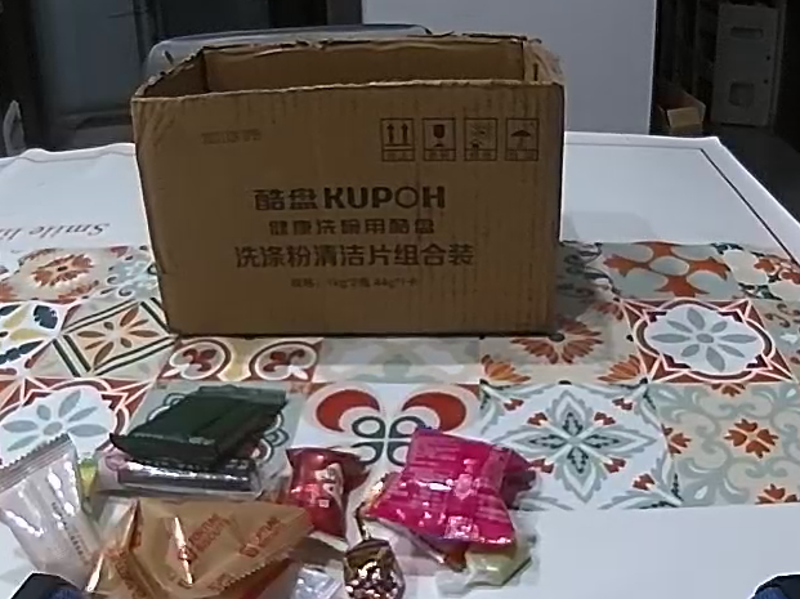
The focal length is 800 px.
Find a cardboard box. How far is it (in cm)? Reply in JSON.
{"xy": [380, 186], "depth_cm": 41.6}
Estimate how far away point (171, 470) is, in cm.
34.5
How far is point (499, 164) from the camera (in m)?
0.407
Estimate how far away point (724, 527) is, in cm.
32.5
